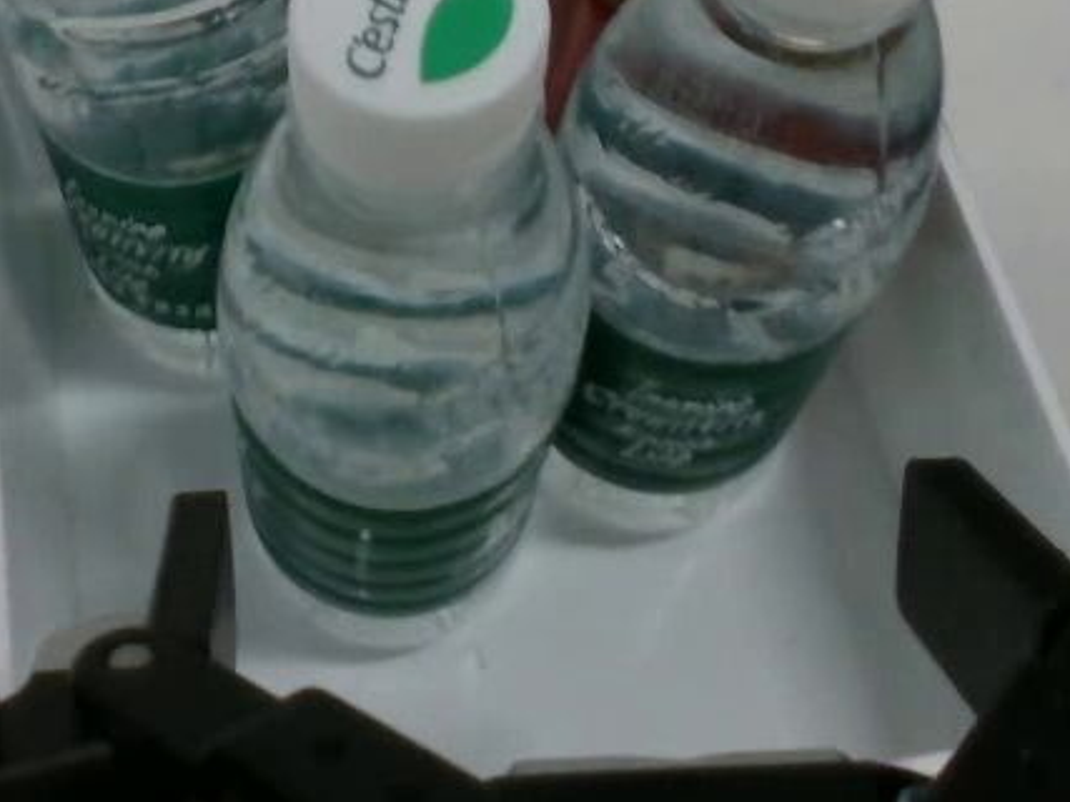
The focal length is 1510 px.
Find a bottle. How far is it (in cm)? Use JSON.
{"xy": [753, 116], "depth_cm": 21.7}
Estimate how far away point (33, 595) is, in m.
0.293
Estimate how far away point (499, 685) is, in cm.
33.3
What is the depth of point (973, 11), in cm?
41.4
